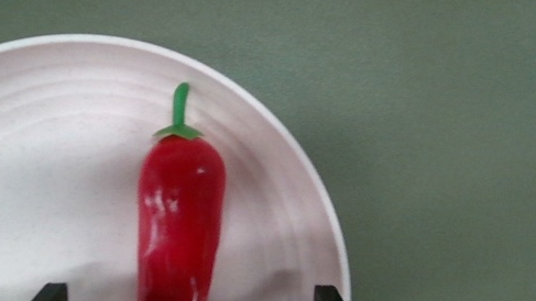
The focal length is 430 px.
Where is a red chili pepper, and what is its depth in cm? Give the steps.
Position in the image: (183, 175)
Edge pixels: (138, 236), (217, 244)
Size in pixels = √((217 - 138)² + (244 - 236)²) = 79 px
Physical size ≈ 3.0 cm
Depth = focal length · physical size / size in pixels = 430 · 3.0 / 79 = 16.3 cm
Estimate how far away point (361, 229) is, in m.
0.19
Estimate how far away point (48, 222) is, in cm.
16.6
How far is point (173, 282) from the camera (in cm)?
15.3
